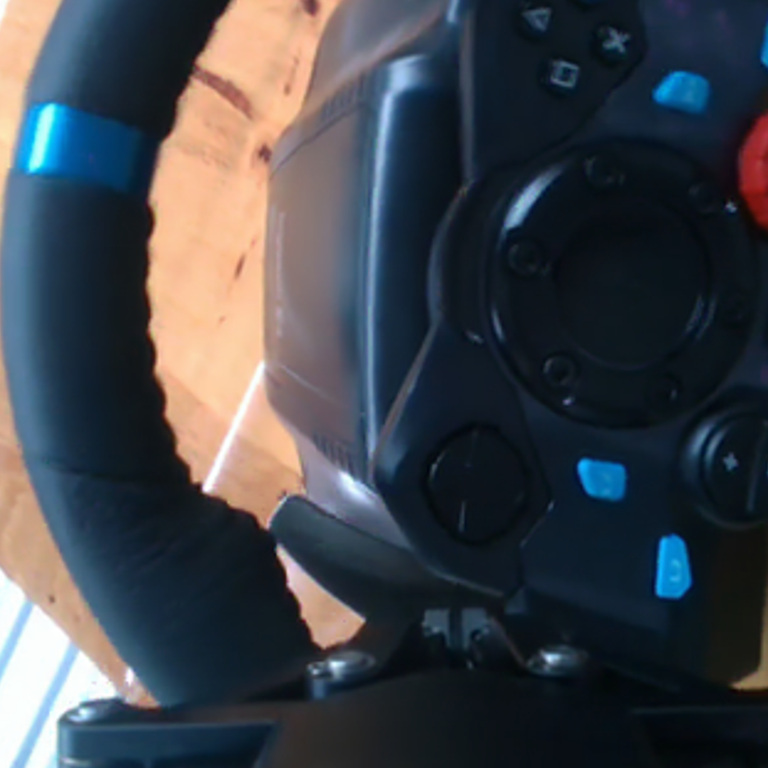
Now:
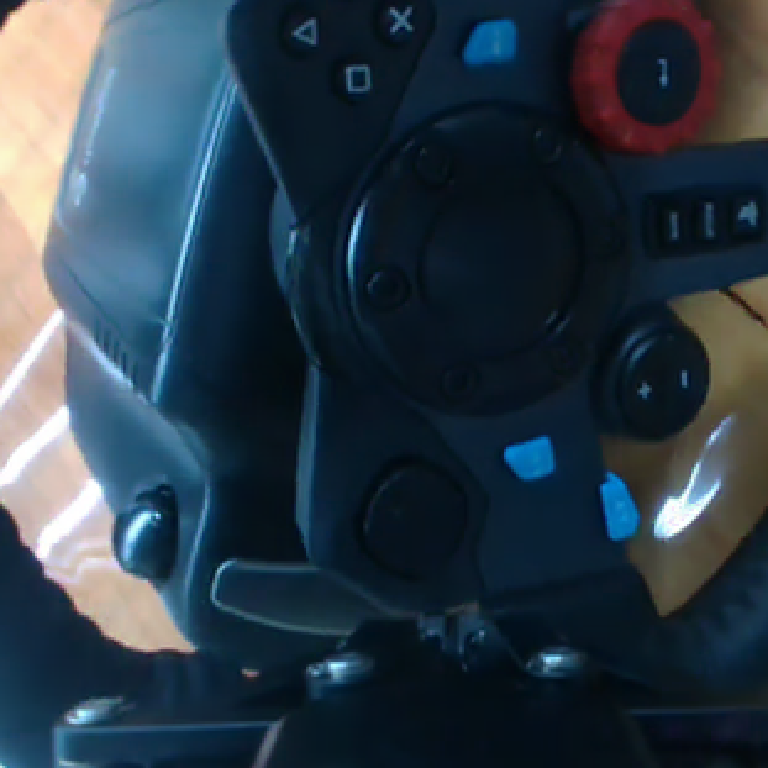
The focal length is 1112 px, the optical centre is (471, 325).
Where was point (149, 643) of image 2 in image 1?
hidden
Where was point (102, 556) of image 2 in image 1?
hidden
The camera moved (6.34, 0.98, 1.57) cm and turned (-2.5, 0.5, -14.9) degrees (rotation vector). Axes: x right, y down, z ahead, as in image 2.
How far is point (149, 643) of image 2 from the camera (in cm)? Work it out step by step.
In image 1: hidden, so can't triangulate
Depth by eye ≈ 49.1 cm
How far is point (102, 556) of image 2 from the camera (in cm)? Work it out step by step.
In image 1: hidden, so can't triangulate
Depth by eye ≈ 50.5 cm
